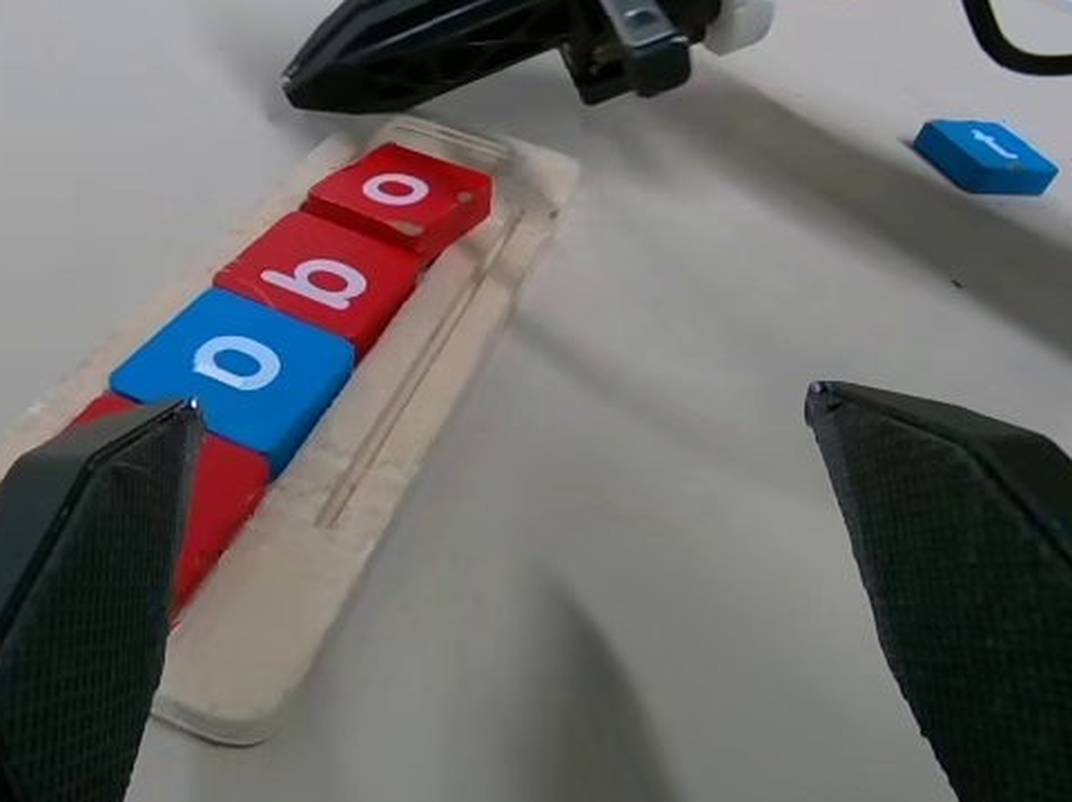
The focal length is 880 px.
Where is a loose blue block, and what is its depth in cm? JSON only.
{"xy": [983, 154], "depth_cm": 28.8}
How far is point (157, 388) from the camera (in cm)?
15.2
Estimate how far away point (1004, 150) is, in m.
0.294
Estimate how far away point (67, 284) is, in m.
0.189
